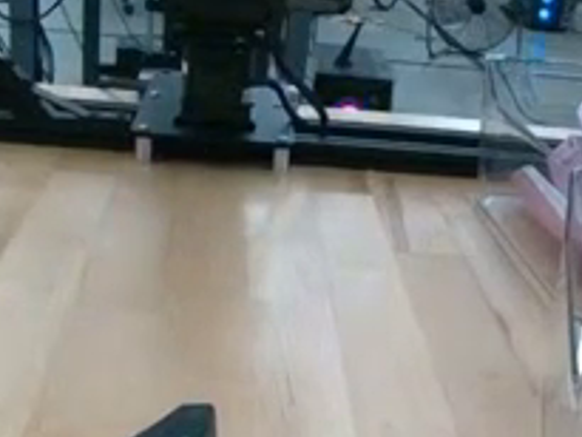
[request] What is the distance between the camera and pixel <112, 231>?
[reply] Approx. 23.1 inches.
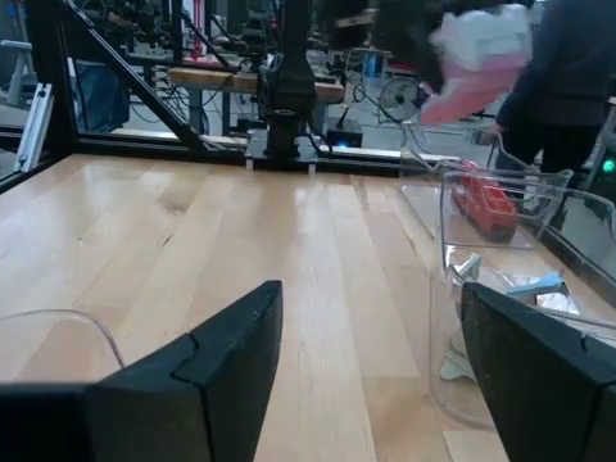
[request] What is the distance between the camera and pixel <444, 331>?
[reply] Approx. 13.8 inches.
